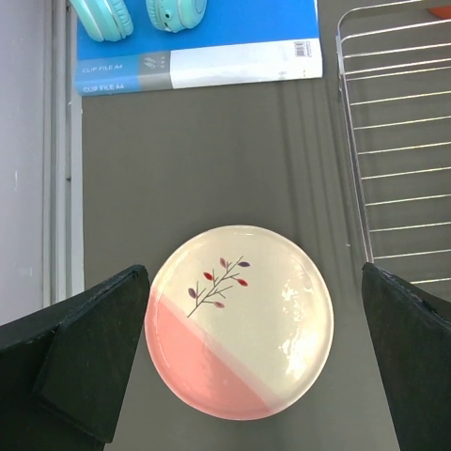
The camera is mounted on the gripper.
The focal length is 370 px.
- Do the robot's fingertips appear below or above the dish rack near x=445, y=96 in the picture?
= below
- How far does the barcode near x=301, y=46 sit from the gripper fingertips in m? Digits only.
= 0.394
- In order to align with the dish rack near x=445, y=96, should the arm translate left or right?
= right
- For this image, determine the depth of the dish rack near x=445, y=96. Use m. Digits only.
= 0.441
